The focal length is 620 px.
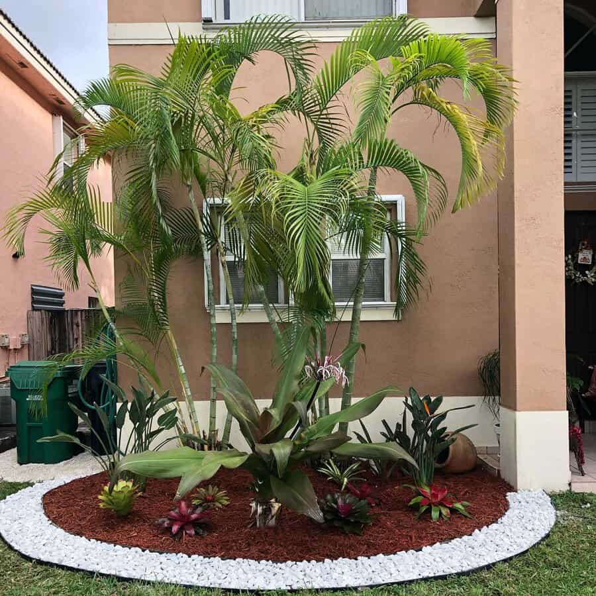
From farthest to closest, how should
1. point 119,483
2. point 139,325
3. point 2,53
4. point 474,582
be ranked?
point 2,53 > point 139,325 > point 119,483 > point 474,582

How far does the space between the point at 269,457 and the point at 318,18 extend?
4.50 meters

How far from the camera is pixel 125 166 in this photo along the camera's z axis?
615 cm

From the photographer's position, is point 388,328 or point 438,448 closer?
point 438,448

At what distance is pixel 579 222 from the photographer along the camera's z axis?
23.8ft

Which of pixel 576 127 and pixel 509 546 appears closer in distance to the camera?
pixel 509 546

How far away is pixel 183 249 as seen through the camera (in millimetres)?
5793

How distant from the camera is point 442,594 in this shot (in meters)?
3.35

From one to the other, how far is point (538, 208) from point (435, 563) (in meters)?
2.88

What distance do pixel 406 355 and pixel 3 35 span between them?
662 centimetres

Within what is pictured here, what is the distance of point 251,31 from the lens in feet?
16.4

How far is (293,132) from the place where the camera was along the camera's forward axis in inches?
244

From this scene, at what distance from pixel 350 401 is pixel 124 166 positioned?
321 centimetres

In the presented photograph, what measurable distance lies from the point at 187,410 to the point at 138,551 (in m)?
2.19

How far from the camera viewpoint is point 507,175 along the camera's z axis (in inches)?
203

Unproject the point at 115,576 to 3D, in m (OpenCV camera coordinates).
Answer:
(-1.04, 1.59, 3.54)

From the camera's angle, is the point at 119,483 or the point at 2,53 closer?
the point at 119,483

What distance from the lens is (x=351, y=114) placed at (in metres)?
6.20

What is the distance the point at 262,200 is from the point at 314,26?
2.49m

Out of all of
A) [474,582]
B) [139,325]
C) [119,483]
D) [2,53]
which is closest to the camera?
[474,582]

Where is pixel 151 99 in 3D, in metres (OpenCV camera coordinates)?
(-1.06, -1.43, 4.46)

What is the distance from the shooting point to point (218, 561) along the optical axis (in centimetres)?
367

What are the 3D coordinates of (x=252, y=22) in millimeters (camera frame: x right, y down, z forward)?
(-401, -2430, 5473)
